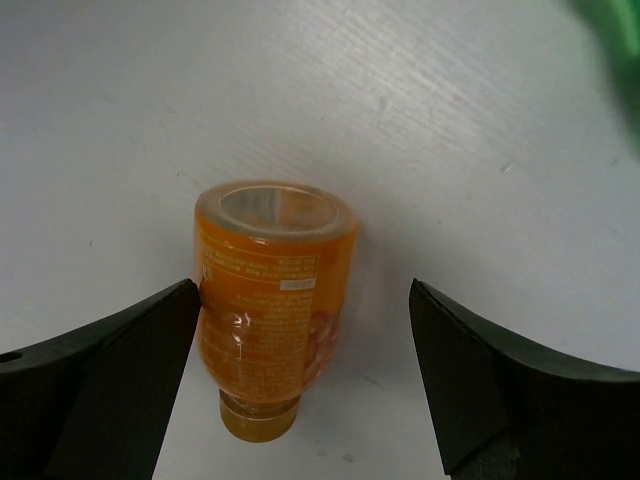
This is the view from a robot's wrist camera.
Looking through the camera, the point at (x=24, y=62) is about 0.195 metres away.
The point at (x=224, y=409) sits 0.183 metres from the camera.
Seen from the camera, the point at (x=410, y=72) lies further off than the point at (x=545, y=355) by about 0.097 metres.
Looking through the camera, the point at (x=269, y=422) is about 0.180 metres away.
From where the picture was taken, the point at (x=281, y=107) is about 0.186 metres away.
The camera sees the point at (x=559, y=304) at a depth of 0.193 metres.
